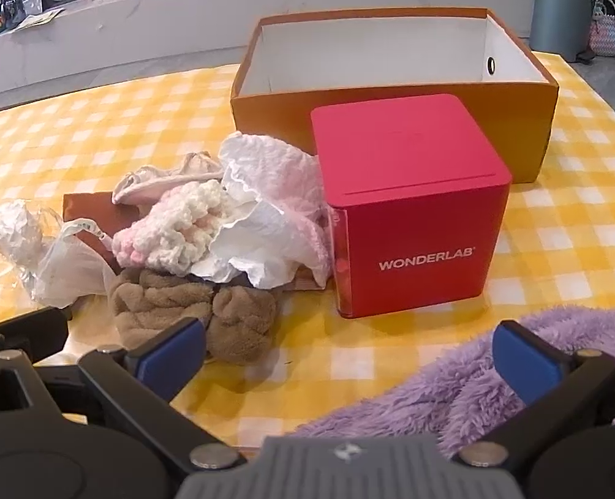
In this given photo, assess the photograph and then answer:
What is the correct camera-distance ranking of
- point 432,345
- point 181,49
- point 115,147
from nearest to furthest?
point 432,345, point 115,147, point 181,49

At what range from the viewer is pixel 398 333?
329 millimetres

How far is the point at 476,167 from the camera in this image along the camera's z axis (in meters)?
0.271

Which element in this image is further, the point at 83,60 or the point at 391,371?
the point at 83,60

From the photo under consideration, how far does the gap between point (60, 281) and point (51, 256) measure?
3.0 cm

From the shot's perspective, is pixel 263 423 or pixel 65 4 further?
pixel 65 4

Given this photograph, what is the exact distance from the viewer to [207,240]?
31.4 centimetres

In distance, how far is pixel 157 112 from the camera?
597 millimetres

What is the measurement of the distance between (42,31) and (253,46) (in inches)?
72.33

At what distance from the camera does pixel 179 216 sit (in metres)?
0.298

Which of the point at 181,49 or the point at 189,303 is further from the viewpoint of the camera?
the point at 181,49

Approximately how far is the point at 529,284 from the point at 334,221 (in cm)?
18.0

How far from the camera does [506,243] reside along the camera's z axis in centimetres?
37.3

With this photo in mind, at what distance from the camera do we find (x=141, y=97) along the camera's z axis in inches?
25.23

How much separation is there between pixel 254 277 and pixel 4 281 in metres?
0.311

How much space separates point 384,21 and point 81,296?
44.8cm

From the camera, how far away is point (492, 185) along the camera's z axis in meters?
0.261

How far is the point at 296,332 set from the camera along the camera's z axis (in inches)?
13.43

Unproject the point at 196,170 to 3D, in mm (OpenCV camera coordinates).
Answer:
(-117, -81, 467)

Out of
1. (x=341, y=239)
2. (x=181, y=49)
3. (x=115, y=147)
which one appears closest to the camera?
(x=341, y=239)

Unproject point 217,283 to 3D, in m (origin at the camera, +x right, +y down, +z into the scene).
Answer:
(-0.062, 0.023, 0.311)

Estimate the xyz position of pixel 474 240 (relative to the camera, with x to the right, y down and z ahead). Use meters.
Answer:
(0.111, -0.005, 0.293)

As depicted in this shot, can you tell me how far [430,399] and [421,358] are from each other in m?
0.116
